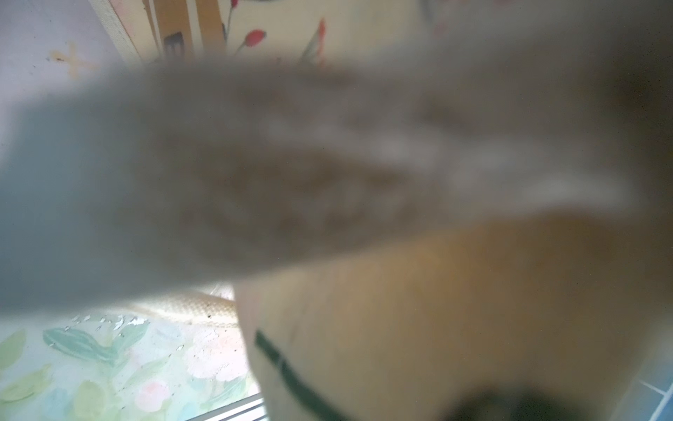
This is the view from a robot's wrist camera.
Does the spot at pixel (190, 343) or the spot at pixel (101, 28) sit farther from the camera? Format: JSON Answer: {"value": "spot at pixel (190, 343)"}
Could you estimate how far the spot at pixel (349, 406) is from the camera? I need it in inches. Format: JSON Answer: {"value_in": 2.8}
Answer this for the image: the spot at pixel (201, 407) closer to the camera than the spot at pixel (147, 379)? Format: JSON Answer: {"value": false}
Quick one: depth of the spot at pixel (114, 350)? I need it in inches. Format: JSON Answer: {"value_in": 9.5}
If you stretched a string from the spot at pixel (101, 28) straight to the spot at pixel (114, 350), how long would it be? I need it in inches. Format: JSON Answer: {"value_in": 10.7}
